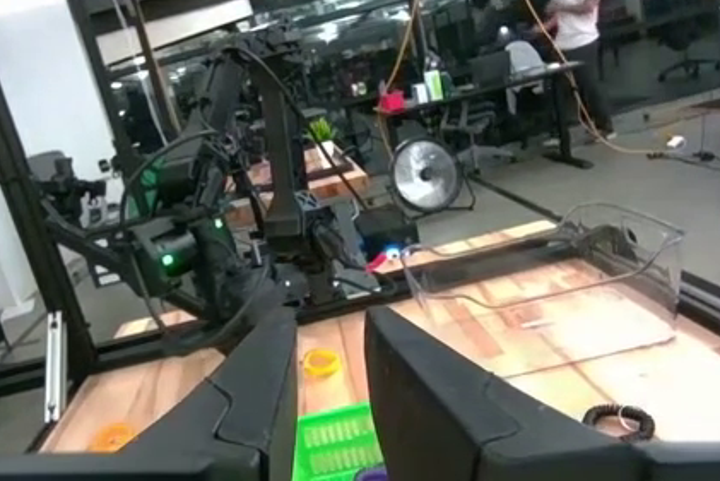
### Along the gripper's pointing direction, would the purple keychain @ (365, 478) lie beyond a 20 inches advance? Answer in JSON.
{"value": false}

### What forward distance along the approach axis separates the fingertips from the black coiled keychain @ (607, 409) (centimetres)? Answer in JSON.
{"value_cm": 28.3}

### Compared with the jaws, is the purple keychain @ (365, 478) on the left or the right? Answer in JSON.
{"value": "right"}

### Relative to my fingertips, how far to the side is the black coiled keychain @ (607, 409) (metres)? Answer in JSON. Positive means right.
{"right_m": 0.254}

